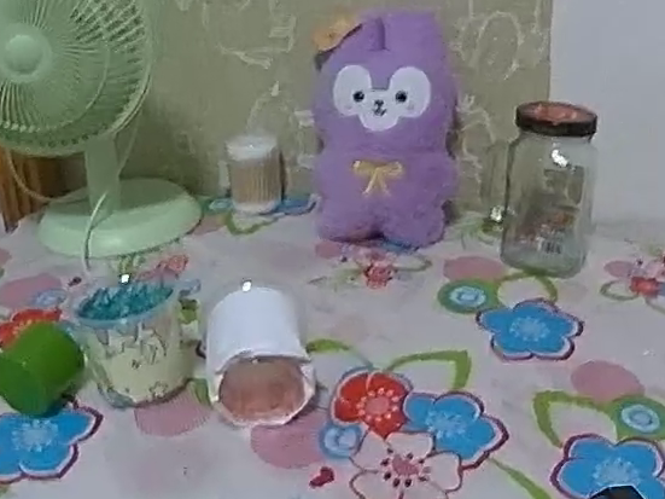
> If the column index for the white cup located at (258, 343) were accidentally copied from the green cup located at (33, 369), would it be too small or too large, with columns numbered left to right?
too small
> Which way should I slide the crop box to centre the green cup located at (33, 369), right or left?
left
